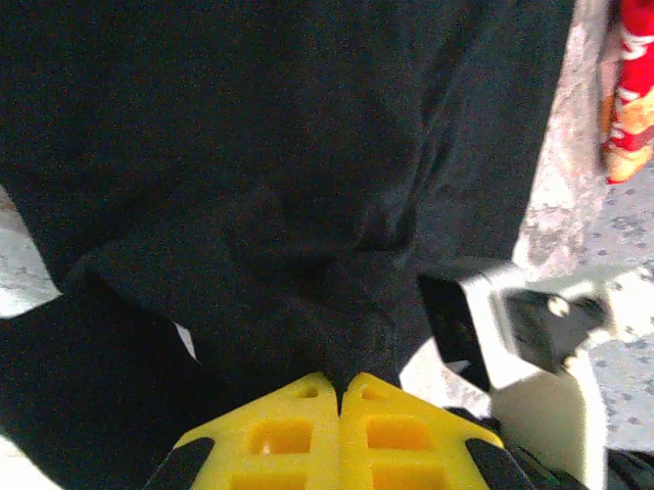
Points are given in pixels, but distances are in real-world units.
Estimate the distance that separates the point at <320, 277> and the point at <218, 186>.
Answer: 59 millimetres
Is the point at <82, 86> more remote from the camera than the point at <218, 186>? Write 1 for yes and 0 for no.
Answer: 0
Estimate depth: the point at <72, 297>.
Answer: 128 millimetres
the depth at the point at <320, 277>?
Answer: 179 millimetres
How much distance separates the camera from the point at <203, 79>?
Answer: 146 millimetres
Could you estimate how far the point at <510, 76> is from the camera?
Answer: 304 millimetres
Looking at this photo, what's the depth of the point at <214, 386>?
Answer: 148 millimetres
